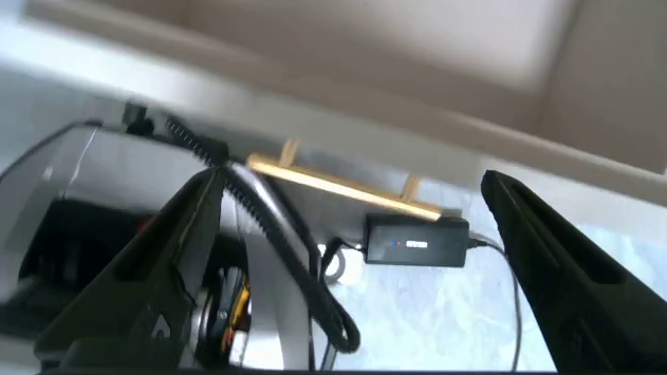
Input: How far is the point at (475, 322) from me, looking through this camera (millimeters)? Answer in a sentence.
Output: The z-distance from the camera to the point at (475, 322) is 784mm.
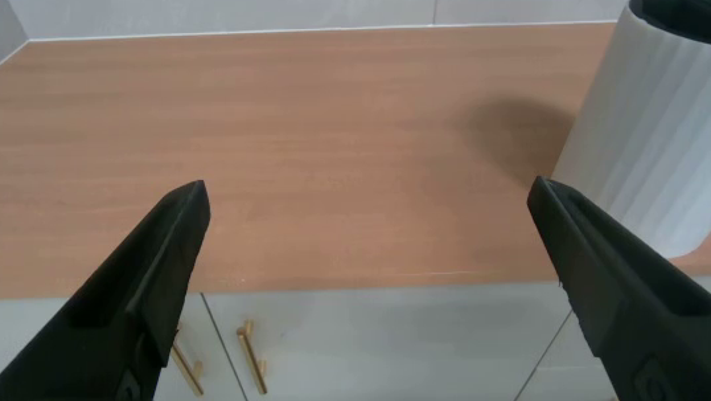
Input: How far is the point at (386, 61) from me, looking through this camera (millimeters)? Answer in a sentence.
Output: The z-distance from the camera to the point at (386, 61) is 730mm.
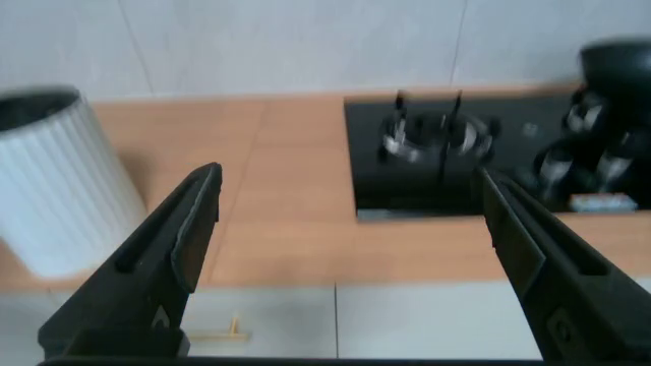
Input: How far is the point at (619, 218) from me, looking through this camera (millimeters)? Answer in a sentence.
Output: The z-distance from the camera to the point at (619, 218) is 484mm.
